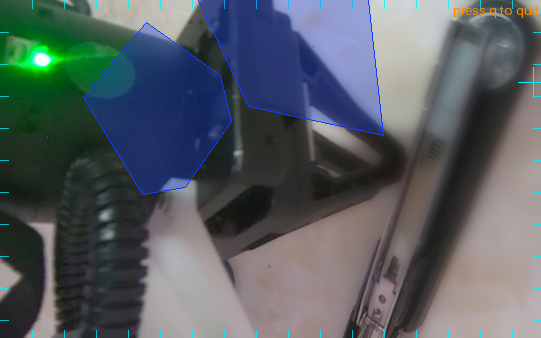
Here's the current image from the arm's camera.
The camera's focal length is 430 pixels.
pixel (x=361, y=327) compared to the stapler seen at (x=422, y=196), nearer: stapler seen at (x=422, y=196)
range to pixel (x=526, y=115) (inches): 6.4
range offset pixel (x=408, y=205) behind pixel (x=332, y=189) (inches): 1.3
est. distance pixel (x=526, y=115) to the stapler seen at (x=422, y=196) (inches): 2.2
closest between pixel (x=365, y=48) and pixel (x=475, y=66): pixel (x=475, y=66)
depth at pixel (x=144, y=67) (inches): 5.2
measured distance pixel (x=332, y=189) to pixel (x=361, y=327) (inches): 3.7
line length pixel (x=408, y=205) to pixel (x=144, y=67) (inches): 4.5
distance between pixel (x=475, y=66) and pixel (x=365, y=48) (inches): 2.6
